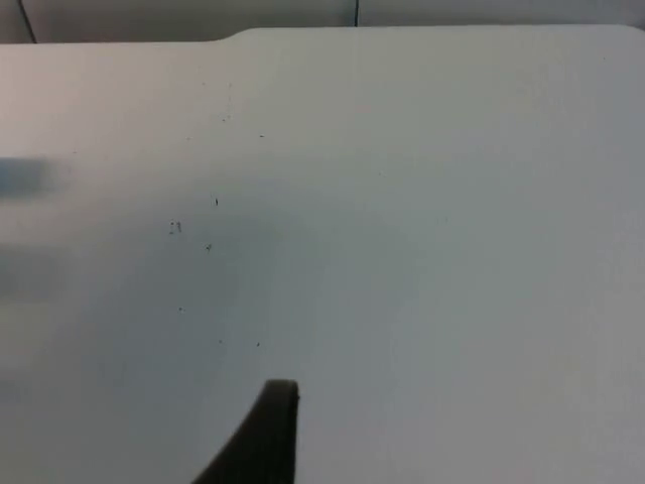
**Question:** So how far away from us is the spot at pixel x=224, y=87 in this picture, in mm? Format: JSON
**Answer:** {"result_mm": 672}

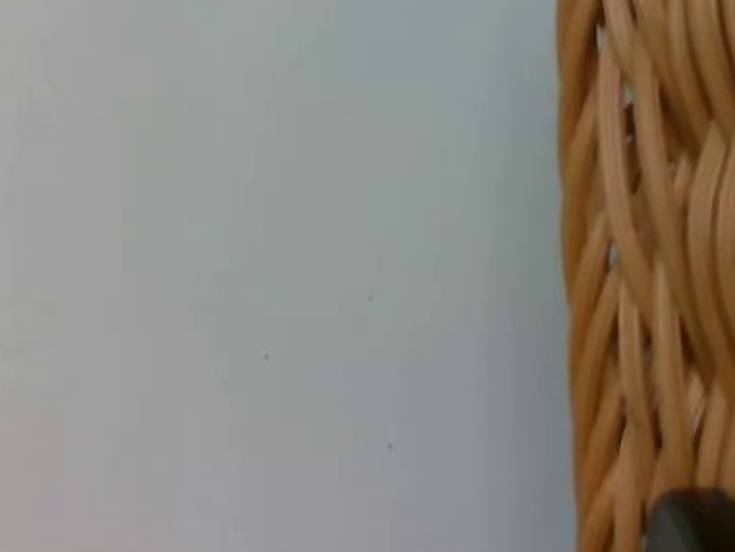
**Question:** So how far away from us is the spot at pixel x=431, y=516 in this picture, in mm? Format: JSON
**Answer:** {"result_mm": 299}

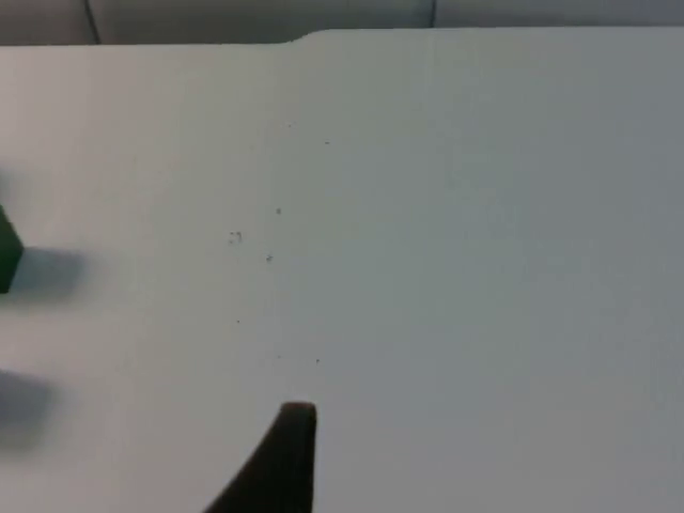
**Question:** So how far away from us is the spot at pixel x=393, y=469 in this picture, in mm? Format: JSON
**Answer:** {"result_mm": 409}

